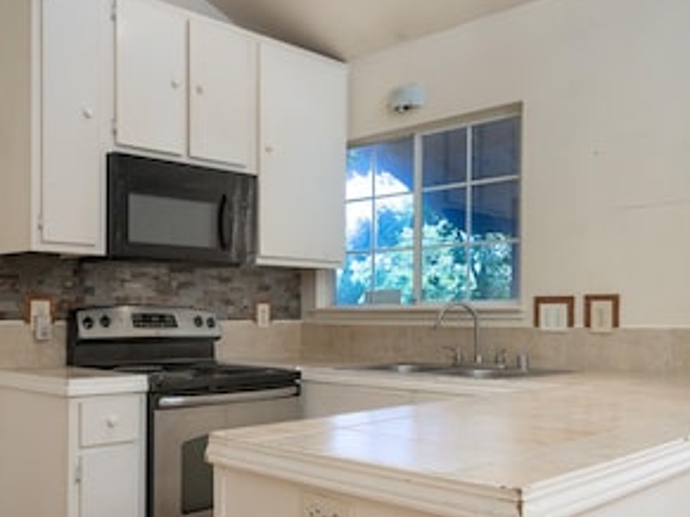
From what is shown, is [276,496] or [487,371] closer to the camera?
[276,496]

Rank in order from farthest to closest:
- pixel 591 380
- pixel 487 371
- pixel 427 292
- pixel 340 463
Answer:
pixel 427 292 > pixel 487 371 > pixel 591 380 > pixel 340 463

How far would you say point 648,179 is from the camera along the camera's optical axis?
2952 mm

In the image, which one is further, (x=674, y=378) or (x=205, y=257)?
(x=205, y=257)

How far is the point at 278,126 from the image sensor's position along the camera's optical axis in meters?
3.58

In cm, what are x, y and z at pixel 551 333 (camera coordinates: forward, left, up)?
(317, -84, -32)

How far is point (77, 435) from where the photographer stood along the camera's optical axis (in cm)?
242

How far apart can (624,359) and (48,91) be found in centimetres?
241

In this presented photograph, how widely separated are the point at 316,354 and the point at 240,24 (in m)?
1.78

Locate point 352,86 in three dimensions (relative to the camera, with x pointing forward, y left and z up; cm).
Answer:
(400, -2, 90)

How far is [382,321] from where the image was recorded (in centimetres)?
377

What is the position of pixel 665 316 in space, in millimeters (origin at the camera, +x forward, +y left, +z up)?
(2875, -1166, -223)

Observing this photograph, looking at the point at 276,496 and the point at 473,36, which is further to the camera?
the point at 473,36

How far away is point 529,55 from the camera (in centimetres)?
330

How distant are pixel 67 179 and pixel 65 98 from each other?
305mm

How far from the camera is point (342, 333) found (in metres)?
3.94

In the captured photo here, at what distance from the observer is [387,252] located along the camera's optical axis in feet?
12.8

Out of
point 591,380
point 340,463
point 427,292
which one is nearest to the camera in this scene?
point 340,463

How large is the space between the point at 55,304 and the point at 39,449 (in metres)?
0.71

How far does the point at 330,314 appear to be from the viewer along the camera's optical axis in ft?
13.3

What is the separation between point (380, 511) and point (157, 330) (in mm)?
2327

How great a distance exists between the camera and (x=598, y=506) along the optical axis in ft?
3.47

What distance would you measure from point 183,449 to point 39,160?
121cm
